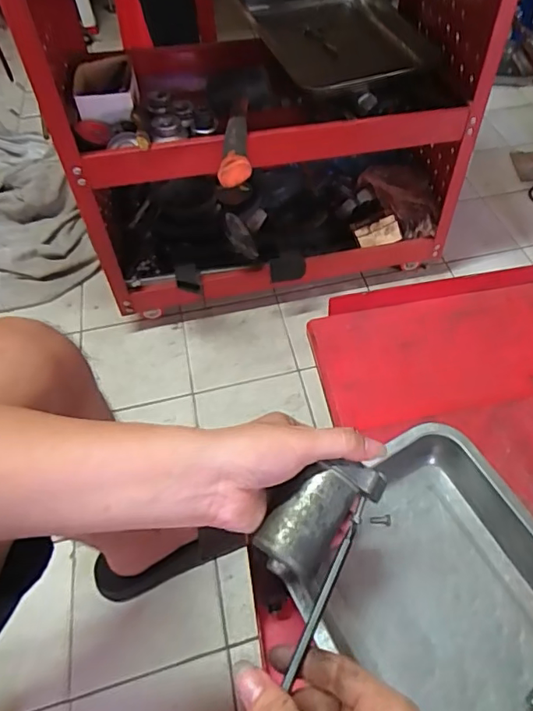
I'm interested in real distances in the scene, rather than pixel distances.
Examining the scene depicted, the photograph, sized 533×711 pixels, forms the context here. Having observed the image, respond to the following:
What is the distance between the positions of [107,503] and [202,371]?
2.209ft

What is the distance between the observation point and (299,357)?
1014mm

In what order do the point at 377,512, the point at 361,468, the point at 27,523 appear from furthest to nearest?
1. the point at 377,512
2. the point at 361,468
3. the point at 27,523

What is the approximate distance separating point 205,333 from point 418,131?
55.9 centimetres

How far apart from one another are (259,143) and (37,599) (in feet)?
2.392

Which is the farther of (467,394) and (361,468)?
(467,394)

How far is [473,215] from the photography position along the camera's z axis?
3.918 ft

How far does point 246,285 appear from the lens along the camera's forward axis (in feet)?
3.263

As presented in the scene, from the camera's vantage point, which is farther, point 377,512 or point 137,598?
point 137,598

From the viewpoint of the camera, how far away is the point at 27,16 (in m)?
0.588

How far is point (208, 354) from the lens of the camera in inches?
40.70

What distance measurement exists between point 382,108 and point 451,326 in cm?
42.3

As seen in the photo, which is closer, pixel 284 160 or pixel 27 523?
pixel 27 523

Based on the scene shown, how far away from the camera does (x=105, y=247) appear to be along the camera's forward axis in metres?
0.896

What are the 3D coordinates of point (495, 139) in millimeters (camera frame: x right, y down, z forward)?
(673, -631, 1360)

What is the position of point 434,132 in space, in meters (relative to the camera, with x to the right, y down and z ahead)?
(0.287, -0.380, 0.801)

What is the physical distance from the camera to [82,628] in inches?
30.77

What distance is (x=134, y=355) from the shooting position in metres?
1.028

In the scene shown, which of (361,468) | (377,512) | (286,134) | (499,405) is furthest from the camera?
(286,134)

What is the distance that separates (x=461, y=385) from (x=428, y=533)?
173 mm

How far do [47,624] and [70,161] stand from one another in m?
0.638

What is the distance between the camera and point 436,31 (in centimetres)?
90.4

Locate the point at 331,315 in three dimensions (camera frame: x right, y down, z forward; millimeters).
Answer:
(89, -56, 665)
